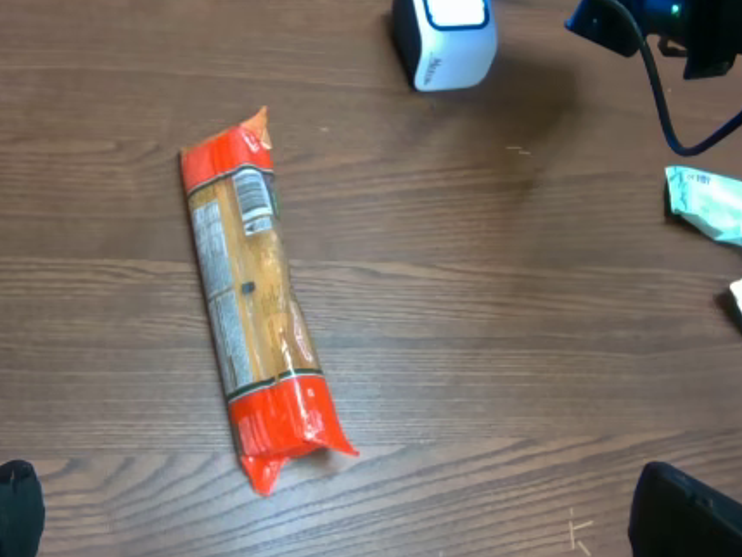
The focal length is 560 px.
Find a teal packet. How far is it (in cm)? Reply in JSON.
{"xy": [727, 206], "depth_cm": 58.4}
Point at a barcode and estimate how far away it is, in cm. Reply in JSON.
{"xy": [249, 182], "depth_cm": 45.6}
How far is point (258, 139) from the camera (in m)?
0.478
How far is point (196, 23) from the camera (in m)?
0.592
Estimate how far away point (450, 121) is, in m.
0.600
